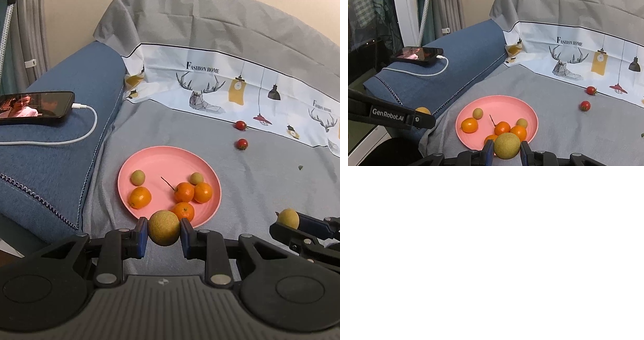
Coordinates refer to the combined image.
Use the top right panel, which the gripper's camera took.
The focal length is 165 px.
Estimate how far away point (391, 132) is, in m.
0.351
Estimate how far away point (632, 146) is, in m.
0.333
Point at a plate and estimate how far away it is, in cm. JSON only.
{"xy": [500, 99], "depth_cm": 46.6}
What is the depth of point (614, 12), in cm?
48.9
